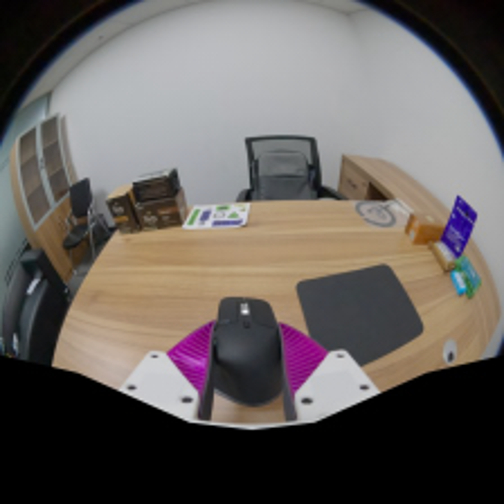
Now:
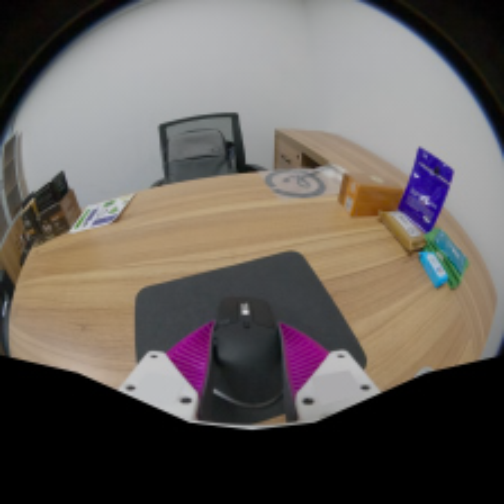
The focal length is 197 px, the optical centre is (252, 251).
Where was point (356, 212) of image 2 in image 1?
[416, 241]
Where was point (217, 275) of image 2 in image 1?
[347, 275]
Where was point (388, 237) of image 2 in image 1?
[433, 260]
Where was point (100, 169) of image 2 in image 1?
[168, 168]
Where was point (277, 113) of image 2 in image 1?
[341, 137]
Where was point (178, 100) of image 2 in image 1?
[252, 113]
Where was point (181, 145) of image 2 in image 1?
[270, 162]
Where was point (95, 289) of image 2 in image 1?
[249, 279]
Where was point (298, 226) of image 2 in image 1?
[384, 248]
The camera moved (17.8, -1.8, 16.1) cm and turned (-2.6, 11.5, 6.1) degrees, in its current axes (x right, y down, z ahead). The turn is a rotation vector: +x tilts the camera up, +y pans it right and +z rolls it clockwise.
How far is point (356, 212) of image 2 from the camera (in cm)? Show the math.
In image 1: (416, 241)
Lens distortion: too large to triangulate
Estimated depth ≈ 37.6 cm
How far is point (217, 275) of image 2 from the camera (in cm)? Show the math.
In image 1: (347, 275)
Lens distortion: too large to triangulate
Estimated depth ≈ 26.9 cm
